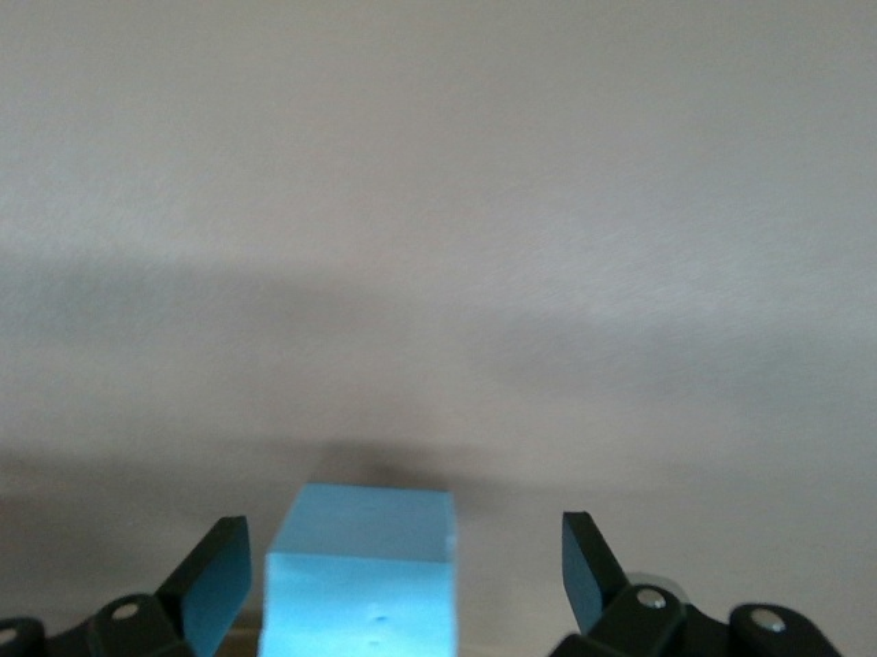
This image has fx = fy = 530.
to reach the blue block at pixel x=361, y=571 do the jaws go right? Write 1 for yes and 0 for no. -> 0
